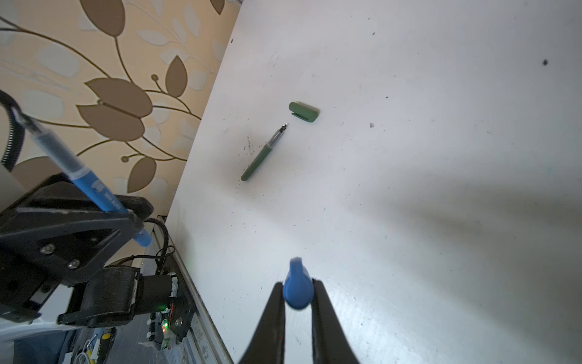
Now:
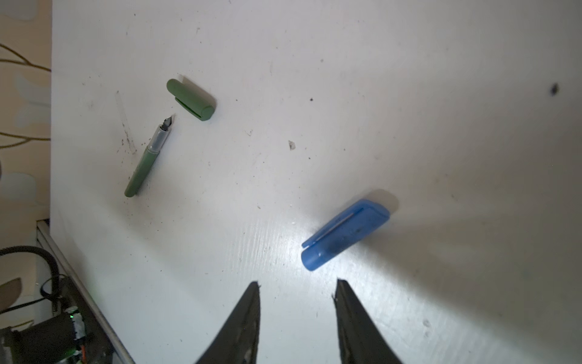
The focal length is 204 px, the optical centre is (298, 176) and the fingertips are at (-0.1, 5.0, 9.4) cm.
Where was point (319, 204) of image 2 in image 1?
[389, 157]
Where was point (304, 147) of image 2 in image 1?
[380, 124]
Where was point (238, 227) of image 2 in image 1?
[326, 185]
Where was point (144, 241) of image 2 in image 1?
[246, 211]
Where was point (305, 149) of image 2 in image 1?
[381, 126]
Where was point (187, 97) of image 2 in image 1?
[301, 110]
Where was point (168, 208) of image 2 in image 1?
[271, 183]
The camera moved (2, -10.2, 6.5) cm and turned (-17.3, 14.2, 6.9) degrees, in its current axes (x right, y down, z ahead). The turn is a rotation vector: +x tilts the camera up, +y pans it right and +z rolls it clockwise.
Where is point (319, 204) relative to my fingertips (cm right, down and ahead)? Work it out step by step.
In image 1: (389, 157)
Lens distortion: small
Corrected for the turn = (389, 157) rotated by (17.3, -14.2, -6.9) degrees = (331, 87)
Shift in y = 87 − 204 = -117 px
Pixels from centre = 87 − 176 = -89 px
Depth = (focal length × move down − pixels from centre × move ahead) ÷ shift = (204 × (-10.2) − (-89) × 6.5) ÷ (-117) = (-2080.8 − (-578.5)) ÷ (-117) = -1502.3 ÷ (-117) = 12.8 cm
Right of the camera = (x − centre x) × depth ÷ focal length = (319 − 298) × 12.8 ÷ 204 = 1.3 cm
Down from the camera = (y − centre y) × depth ÷ focal length = (204 − 176) × 12.8 ÷ 204 = 1.8 cm
Offset = (right, down, depth) − fingertips = (1.3, 1.8, 12.8) − (-0.1, 5.0, 9.4) = (1.4, -3.2, 3.4) cm
Is that point where the fingertips would close? no
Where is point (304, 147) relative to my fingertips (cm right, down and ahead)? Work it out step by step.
In image 1: (380, 124)
Lens distortion: small
Corrected for the turn = (380, 124) rotated by (17.3, -14.2, -6.9) degrees = (321, 49)
Shift in y = 49 − 147 = -98 px
Pixels from centre = 49 − 176 = -127 px
Depth = (focal length × move down − pixels from centre × move ahead) ÷ shift = (204 × (-10.2) − (-127) × 6.5) ÷ (-98) = (-2080.8 − (-825.5)) ÷ (-98) = -1255.3 ÷ (-98) = 12.8 cm
Right of the camera = (x − centre x) × depth ÷ focal length = (304 − 298) × 12.8 ÷ 204 = 0.4 cm
Down from the camera = (y − centre y) × depth ÷ focal length = (147 − 176) × 12.8 ÷ 204 = -1.8 cm
Offset = (right, down, depth) − fingertips = (0.4, -1.8, 12.8) − (-0.1, 5.0, 9.4) = (0.5, -6.8, 3.4) cm
Is that point where the fingertips would close? no
